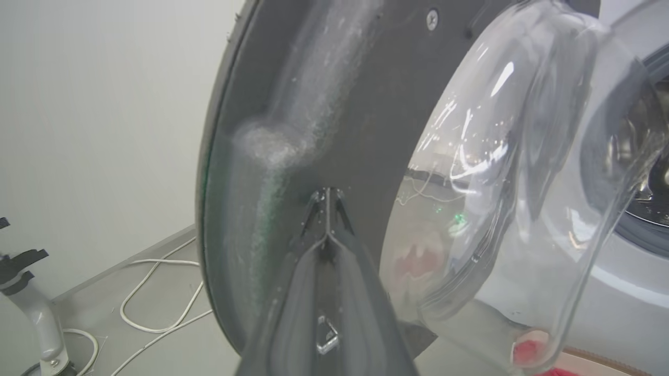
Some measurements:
(1) Is the camera closer to the spot at pixel (170, 298) than to the spot at pixel (613, 338)? Answer yes or no.
Solution: no
(2) Of the spot at pixel (607, 310) and the spot at pixel (176, 326), which one is farther from the camera?
Solution: the spot at pixel (176, 326)
(3) Tell me the distance between the spot at pixel (122, 331) and the spot at pixel (130, 351). Measure in centimetres.
Solution: ~8.0 cm
(4) How far back from the lens is the spot at pixel (130, 351)? Measure in centimetres.
Solution: ~60.0 cm
(5) camera to the spot at pixel (200, 346) distance pls
Measure in centimetres.
Solution: ~59.6 cm
(6) dist the spot at pixel (200, 346) to the spot at pixel (613, 338)? Measure in centimetres.
Solution: ~84.9 cm
(7) So how far away from us is the spot at pixel (122, 331) in this picture? Measure in centimetres.
Solution: ~64.9 cm
(8) So how far is the spot at pixel (176, 326) from the spot at pixel (607, 310)? Measure in centimetres.
Solution: ~92.6 cm
